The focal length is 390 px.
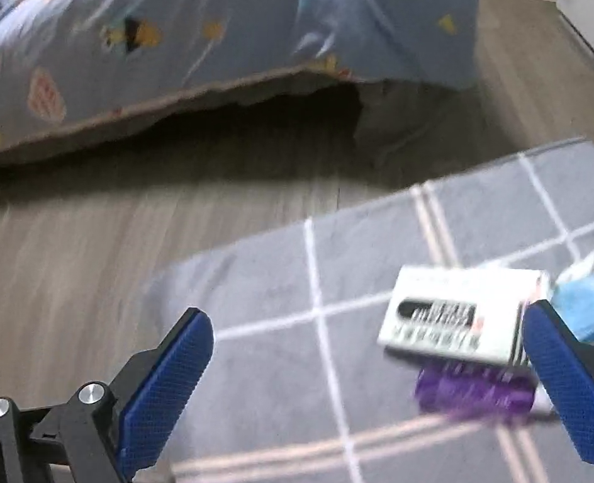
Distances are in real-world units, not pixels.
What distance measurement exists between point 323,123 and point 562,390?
0.835m

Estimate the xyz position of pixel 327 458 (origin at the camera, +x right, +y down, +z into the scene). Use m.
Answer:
(0.016, 0.170, 0.270)

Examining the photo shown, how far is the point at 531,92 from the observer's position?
29.55 inches

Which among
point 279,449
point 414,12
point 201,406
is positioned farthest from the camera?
point 414,12

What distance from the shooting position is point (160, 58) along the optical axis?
25.87 inches

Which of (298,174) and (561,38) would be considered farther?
(561,38)

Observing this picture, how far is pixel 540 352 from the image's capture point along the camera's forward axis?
9.2 cm

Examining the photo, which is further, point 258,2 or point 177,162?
point 177,162

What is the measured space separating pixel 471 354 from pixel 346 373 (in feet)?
0.343

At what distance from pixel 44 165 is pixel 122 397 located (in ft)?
4.543

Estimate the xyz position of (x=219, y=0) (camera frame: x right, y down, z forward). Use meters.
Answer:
(-0.149, -0.396, 0.556)

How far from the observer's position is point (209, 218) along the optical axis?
0.771 m

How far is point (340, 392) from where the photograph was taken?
299 millimetres

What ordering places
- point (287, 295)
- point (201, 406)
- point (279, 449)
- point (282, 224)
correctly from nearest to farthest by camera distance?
1. point (279, 449)
2. point (201, 406)
3. point (287, 295)
4. point (282, 224)

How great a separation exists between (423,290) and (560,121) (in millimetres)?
671

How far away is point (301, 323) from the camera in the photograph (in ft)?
1.125

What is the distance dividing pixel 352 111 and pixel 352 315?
63.7cm

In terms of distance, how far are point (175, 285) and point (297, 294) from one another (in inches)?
5.37

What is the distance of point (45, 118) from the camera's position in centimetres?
82.3

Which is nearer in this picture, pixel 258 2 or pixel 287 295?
pixel 287 295

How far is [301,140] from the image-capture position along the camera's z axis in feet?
2.742

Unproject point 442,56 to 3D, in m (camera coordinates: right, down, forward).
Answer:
(0.227, -0.297, 0.539)

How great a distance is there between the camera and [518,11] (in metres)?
0.997
